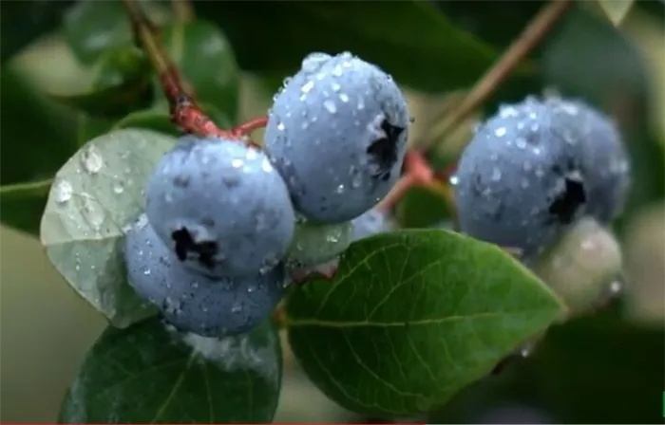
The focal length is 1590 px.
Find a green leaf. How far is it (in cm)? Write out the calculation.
Pixel: (414, 319)
Edge pixels: (293, 349), (547, 288)
Apparent span = √((547 - 293)² + (349 - 288)²) = 261 px
Real span ≈ 2.9 cm
Depth = focal length × real span / apparent span = 1590 × 2.9 / 261 = 17.7 cm
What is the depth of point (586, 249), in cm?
19.5
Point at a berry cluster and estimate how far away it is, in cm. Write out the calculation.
Pixel: (268, 197)
Edge pixels: (150, 302), (395, 85)
Apparent span = √((395 - 150)² + (302 - 85)²) = 327 px
Real span ≈ 3.3 cm
Depth = focal length × real span / apparent span = 1590 × 3.3 / 327 = 16.0 cm
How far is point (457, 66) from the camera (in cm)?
24.2
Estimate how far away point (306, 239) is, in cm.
16.9
